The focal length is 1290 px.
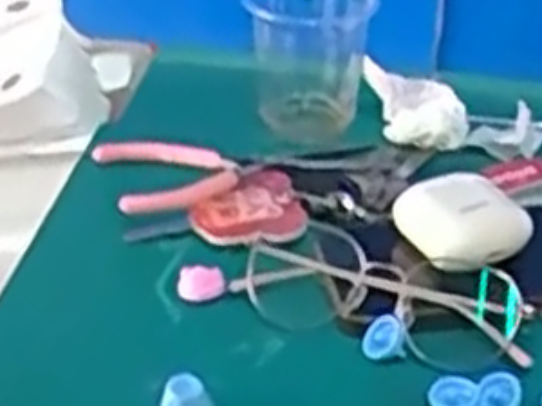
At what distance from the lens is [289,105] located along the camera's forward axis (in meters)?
0.71

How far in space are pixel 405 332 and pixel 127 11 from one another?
298 millimetres

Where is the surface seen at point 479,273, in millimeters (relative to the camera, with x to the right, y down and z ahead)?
(87, 29, 533)

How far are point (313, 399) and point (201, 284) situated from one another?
0.08 meters

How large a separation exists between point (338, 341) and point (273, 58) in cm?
21.9

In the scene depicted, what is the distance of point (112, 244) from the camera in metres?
0.59

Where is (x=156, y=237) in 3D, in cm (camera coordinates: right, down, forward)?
(-5.1, 1.6, 59.2)

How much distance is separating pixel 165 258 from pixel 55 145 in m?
0.31

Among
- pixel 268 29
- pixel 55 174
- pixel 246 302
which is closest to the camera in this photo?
pixel 246 302

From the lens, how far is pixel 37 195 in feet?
2.81

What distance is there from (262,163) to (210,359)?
0.449 ft

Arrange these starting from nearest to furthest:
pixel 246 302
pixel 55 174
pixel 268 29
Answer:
pixel 246 302, pixel 268 29, pixel 55 174

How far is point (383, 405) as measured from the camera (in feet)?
1.62

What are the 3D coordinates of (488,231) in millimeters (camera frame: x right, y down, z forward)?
(94, 12, 556)

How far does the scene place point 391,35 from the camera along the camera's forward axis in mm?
769

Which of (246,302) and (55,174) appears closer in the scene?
(246,302)

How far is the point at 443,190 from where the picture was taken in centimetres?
56.0

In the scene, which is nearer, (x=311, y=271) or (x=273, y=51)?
(x=311, y=271)

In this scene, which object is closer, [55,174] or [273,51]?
[273,51]

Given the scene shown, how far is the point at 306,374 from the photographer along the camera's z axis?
1.688 feet

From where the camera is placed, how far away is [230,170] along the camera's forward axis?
62.1 centimetres

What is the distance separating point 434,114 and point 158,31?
170 millimetres

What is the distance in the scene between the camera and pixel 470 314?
0.53 meters
